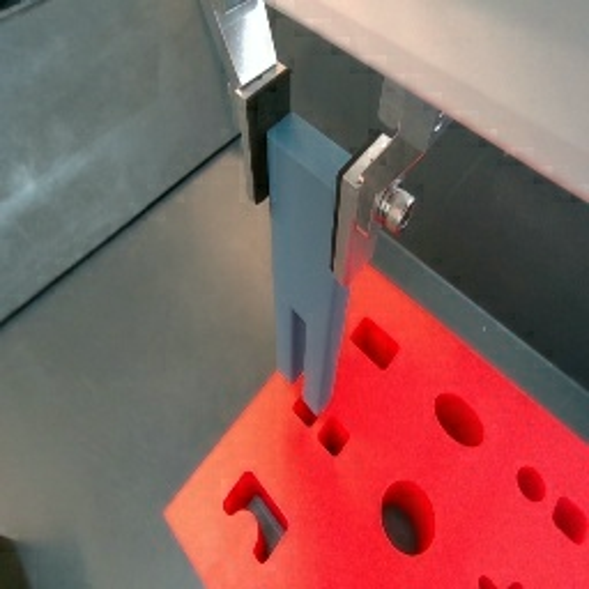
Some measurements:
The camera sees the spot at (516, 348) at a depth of 346 millimeters.
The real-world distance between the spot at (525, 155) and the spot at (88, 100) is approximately 485 millimeters.
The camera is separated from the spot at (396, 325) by 306 millimeters.
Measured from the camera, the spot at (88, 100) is 428 millimeters away.
